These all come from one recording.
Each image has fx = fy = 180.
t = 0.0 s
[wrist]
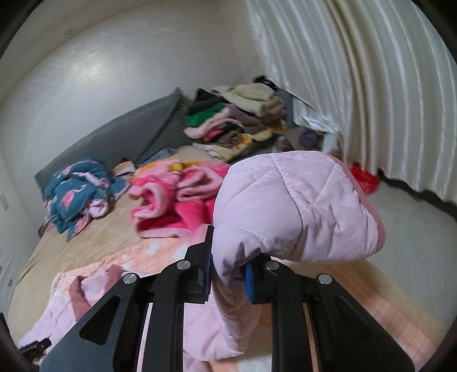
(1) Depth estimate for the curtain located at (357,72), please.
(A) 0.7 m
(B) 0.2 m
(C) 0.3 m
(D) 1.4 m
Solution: (A)
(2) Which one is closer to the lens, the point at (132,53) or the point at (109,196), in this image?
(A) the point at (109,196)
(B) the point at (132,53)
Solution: (A)
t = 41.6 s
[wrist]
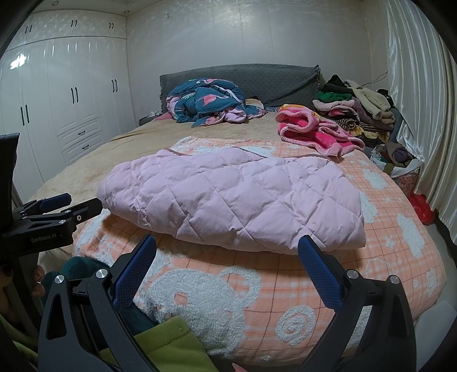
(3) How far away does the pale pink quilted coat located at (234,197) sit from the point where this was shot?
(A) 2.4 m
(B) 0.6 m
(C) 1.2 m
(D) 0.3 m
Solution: (D)
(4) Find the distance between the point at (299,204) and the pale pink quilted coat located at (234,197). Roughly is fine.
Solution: 0.1 m
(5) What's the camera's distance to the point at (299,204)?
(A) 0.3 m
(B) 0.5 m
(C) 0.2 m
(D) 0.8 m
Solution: (A)
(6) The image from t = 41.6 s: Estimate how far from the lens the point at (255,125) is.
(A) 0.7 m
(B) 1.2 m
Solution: (B)
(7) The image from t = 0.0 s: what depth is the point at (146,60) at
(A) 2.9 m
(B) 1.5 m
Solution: (B)
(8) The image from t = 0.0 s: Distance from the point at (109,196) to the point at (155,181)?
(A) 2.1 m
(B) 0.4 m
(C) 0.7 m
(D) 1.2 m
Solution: (C)
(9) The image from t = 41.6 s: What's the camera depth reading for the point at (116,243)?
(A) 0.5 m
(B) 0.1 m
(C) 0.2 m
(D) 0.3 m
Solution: (D)
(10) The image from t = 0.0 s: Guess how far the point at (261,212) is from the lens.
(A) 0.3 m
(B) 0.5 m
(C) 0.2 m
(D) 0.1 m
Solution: (D)
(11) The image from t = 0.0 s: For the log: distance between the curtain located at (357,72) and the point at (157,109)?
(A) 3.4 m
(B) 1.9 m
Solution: (B)
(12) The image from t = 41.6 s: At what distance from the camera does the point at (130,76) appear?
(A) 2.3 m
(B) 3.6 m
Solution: (A)
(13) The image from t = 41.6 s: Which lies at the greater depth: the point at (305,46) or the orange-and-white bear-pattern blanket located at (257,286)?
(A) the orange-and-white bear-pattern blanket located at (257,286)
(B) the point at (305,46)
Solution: (B)
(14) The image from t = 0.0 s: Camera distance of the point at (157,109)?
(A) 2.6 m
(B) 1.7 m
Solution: (B)
